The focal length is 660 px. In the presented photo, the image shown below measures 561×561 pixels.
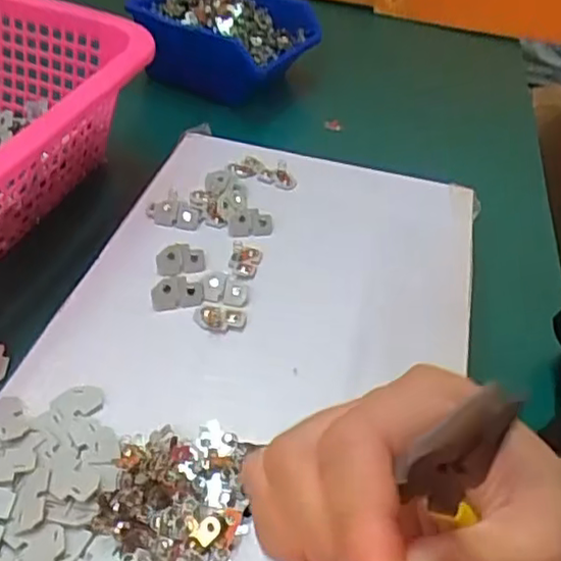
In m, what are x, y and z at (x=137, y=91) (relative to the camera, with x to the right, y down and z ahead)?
(-0.131, -0.173, 0.601)

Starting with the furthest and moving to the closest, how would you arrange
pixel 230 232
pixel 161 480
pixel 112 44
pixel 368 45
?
pixel 368 45
pixel 112 44
pixel 230 232
pixel 161 480

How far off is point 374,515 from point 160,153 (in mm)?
588

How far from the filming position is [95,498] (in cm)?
25.3

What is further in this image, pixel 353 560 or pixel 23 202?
pixel 23 202

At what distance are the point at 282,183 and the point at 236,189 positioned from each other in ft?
0.115

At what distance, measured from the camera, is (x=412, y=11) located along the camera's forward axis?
2.735ft

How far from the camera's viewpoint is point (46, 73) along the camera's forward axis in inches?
18.45

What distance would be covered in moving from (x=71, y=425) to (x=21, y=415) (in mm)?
23

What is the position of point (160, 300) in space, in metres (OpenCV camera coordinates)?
(-0.063, 0.010, 0.343)

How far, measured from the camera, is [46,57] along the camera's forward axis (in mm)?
463

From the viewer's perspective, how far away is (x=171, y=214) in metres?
0.391

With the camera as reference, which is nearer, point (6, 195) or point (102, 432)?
point (102, 432)

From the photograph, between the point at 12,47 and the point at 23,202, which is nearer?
the point at 23,202

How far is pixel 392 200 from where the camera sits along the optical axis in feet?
1.414

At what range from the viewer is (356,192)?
0.421 metres

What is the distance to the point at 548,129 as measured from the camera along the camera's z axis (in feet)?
3.443

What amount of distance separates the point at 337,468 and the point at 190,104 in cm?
49.1

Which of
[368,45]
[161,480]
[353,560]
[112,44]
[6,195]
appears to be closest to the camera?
[353,560]

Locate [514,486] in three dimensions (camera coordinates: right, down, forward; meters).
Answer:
(0.065, 0.057, 0.184)

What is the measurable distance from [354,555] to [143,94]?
52.8 cm

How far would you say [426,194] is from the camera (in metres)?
0.443

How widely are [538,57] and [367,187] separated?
110.4cm
